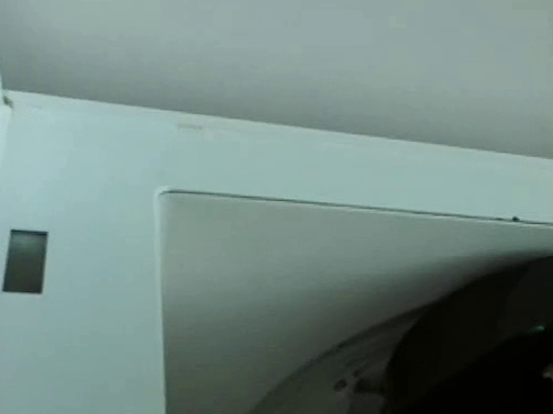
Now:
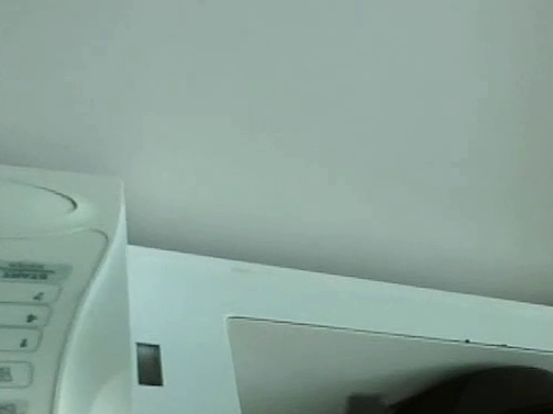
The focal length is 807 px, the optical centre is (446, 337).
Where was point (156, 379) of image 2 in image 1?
[35, 283]
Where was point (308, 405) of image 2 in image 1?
[300, 313]
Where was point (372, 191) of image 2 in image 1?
[371, 3]
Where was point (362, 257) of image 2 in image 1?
[367, 106]
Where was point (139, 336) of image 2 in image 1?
[17, 220]
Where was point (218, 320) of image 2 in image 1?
[146, 195]
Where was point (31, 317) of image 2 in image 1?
out of view
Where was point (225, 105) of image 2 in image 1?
out of view
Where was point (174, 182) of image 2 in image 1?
out of view
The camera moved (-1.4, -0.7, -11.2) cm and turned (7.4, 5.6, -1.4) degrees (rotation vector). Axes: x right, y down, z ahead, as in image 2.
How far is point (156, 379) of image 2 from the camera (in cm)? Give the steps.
Same point in image 1: (35, 283)
Lens distortion: small
Corrected for the turn = (35, 283) rotated by (-7.4, -5.6, 1.4) degrees = (-69, 376)
Parallax in x = -69 - 156 = -225 px
Pixels from centre = -69 - 446 = -515 px
Depth = (focal length · move right - pixels from centre · move ahead) / parallax = (807 · (-1.4) - (-515) · (-11.2)) / (-225) = (-1129.8 - 5768) / (-225) = -6897.8 / (-225) = 30.7 cm
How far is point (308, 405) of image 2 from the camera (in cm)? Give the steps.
Same point in image 1: (300, 313)
Lens distortion: small
Corrected for the turn = (300, 313) rotated by (-7.4, -5.6, 1.4) degrees = (215, 414)
Parallax in x = 215 - 308 = -93 px
Pixels from centre = 215 - 446 = -231 px
Depth = (focal length · move right - pixels from centre · move ahead) / parallax = (807 · (-1.4) - (-231) · (-11.2)) / (-93) = (-1129.8 - 2587.2) / (-93) = -3717 / (-93) = 40.0 cm
